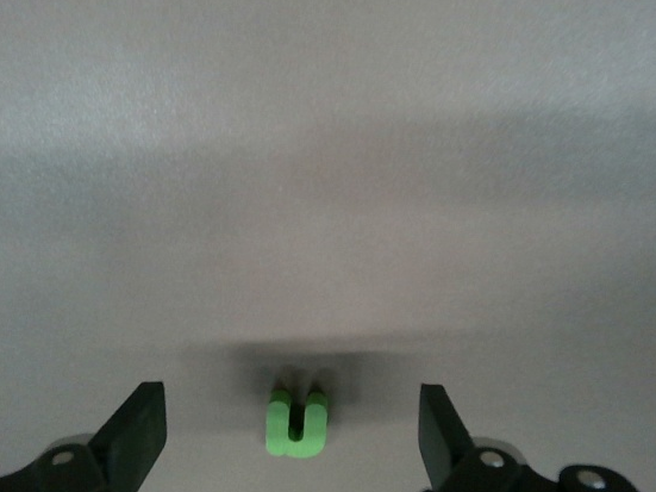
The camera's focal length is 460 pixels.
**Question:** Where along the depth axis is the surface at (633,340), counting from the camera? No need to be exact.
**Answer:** It's roughly 17 cm from the lens.

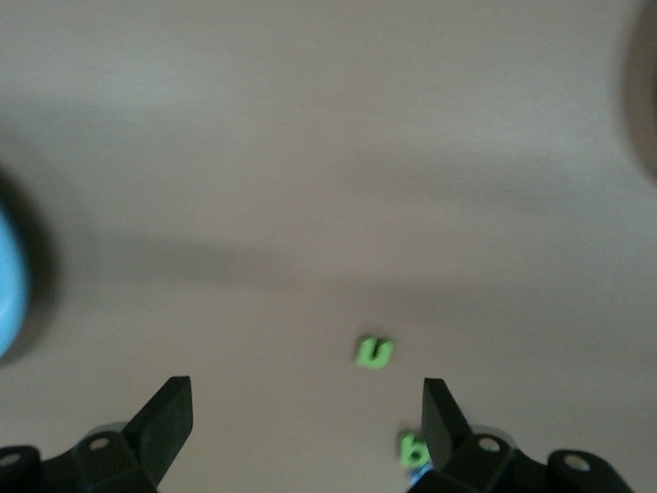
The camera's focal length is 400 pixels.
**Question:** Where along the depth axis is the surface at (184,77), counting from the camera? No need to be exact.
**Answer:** It's roughly 26 cm from the lens.

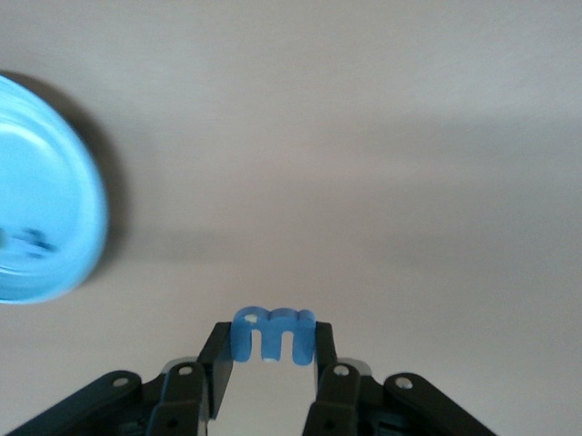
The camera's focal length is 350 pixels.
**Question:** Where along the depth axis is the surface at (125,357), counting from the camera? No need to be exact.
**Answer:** It's roughly 36 cm from the lens.

